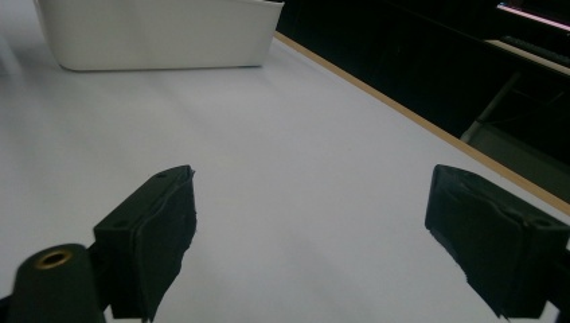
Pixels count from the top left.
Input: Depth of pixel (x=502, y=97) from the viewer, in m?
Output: The camera is 1.407 metres from pixel (x=502, y=97).
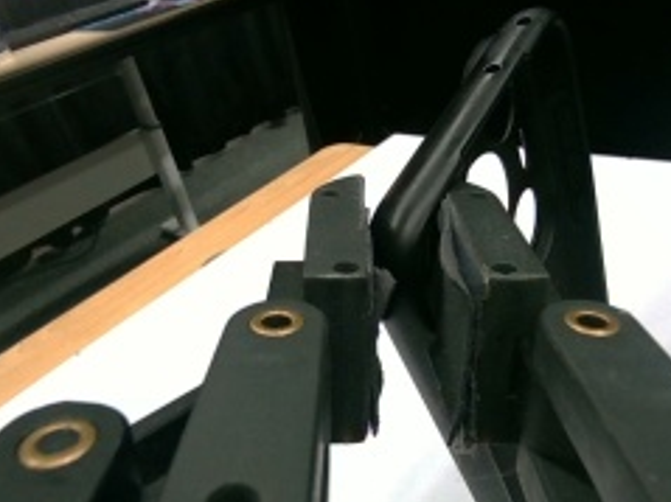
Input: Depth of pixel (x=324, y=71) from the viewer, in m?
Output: The camera is 1.519 metres from pixel (x=324, y=71).
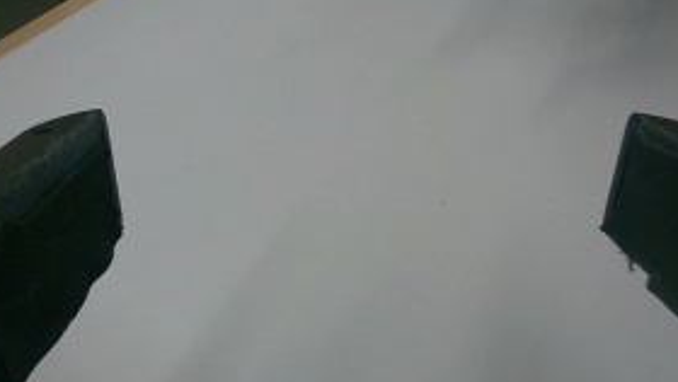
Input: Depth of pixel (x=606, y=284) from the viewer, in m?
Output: The camera is 0.182 metres from pixel (x=606, y=284).
